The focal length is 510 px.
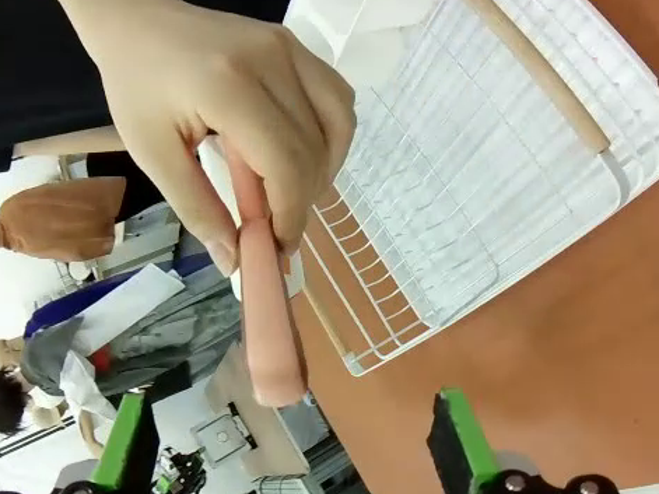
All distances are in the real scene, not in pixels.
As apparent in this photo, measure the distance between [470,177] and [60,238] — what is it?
2.580m

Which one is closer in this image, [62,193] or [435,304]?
[435,304]

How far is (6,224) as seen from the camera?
91.58 inches

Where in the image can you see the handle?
(266, 315)

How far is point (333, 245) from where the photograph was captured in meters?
0.867

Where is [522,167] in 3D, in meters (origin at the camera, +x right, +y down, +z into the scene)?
(0.188, -0.079, 0.469)

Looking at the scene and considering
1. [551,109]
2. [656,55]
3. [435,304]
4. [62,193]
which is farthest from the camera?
[62,193]

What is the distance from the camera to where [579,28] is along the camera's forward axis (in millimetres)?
355

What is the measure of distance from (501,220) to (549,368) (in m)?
0.176

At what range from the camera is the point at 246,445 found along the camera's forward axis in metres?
2.361

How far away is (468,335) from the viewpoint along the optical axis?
630mm

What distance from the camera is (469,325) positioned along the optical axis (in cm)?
62.4

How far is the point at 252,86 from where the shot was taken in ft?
0.739

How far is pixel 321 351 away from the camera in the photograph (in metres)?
1.056

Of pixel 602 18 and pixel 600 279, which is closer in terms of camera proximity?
pixel 602 18

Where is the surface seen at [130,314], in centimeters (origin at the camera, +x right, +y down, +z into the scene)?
(-71.8, 24.0, 173.2)

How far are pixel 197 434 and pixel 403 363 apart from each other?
1.757 m

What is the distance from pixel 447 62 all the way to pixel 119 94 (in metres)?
0.366
